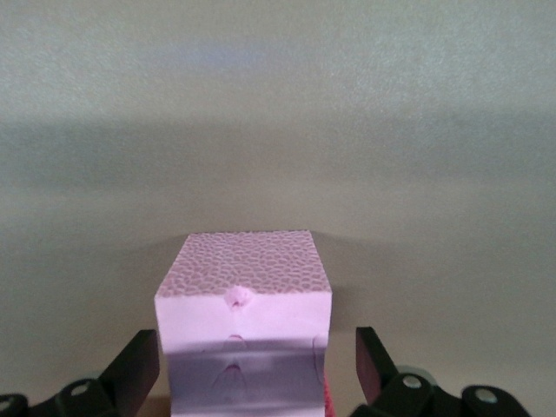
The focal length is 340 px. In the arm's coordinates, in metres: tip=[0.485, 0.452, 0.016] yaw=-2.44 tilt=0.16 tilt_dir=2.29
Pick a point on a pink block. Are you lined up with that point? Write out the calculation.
Pink block: at (244, 299)
Spot straight below the gripper: (257, 332)
Offset right in the image ≈ -0.001 m
Offset up in the image ≈ 0.042 m
Image right, in the arm's axes = (cos(yaw), sin(yaw)) = (cos(-2.44), sin(-2.44)) = (-0.764, -0.645)
Image up, in the arm's axes = (-sin(yaw), cos(yaw)) = (0.645, -0.764)
Move = offset right · image right + offset up · image up = -0.001 · (-0.764, -0.645) + 0.042 · (0.645, -0.764) = (0.028, -0.031) m
Goal = tip + move = (0.485, 0.452) + (0.028, -0.031) = (0.513, 0.421) m
Length of the move = √(0.028² + (-0.031)²) = 0.042 m
Lined up (within 0.02 m)? 0.042 ≥ 0.02, so no
